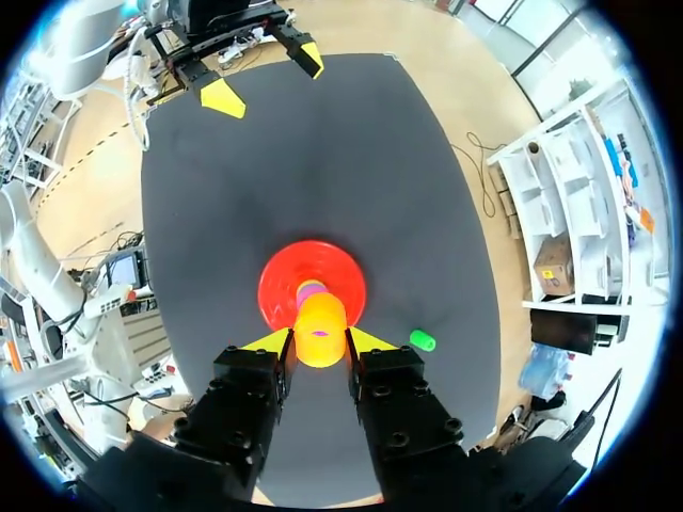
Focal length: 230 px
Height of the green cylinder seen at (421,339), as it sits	5.4cm
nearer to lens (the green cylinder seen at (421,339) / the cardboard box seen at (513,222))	The green cylinder
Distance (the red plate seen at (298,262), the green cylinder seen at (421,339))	24.3cm
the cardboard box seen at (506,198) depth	117.2cm
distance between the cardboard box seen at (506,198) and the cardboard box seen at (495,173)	19.6cm
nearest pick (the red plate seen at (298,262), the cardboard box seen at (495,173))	The red plate
